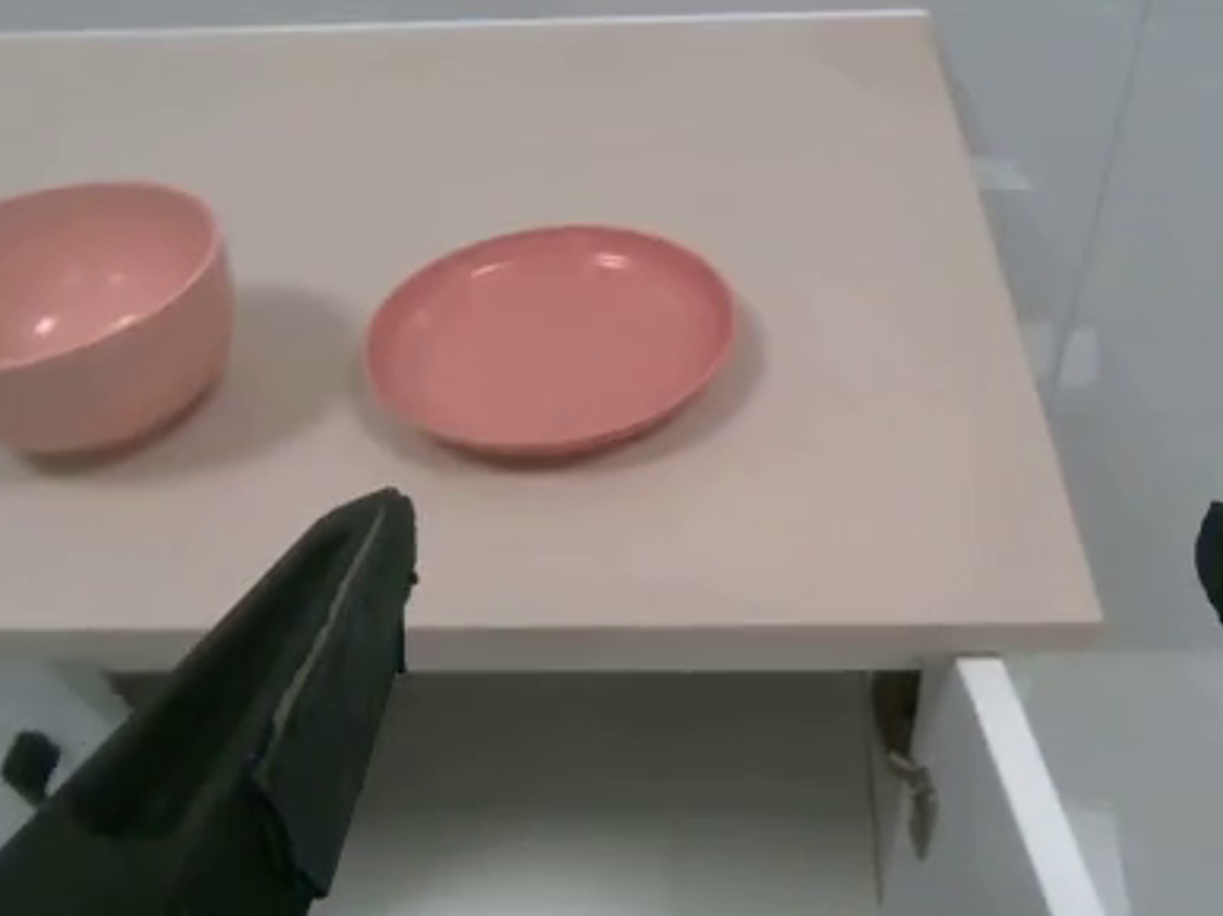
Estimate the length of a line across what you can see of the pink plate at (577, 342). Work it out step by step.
True span ≈ 16.7 cm
Endpoints: (368, 342), (734, 342)
Apparent span = 734 − 368 = 366 px
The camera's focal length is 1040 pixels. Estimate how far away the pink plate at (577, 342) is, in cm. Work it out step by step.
Distance from the camera = focal length × true span / apparent span = 1040 × 16.7 / 366 = 47.5 cm
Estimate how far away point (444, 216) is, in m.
0.57
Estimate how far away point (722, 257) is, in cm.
53.7
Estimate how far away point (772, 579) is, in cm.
39.2
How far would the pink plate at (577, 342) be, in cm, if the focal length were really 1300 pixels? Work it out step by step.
Distance from the camera = focal length × true span / apparent span = 1300 × 16.7 / 366 = 59.3 cm
